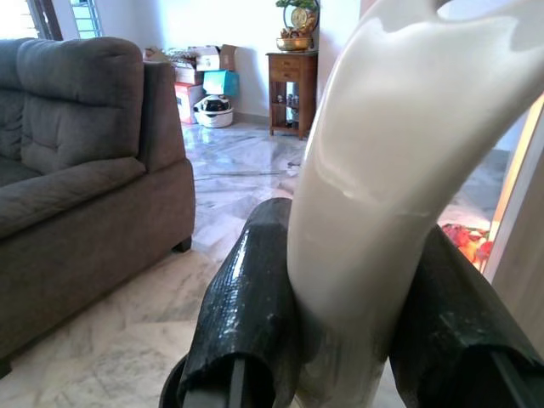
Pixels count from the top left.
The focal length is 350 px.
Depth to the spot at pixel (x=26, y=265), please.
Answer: 97.7 cm.
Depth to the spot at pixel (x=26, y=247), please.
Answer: 96.3 cm.
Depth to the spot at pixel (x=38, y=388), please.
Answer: 105.8 cm.
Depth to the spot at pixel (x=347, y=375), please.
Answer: 6.9 cm.
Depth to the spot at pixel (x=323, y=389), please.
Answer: 7.3 cm.
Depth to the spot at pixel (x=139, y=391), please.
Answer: 104.1 cm.
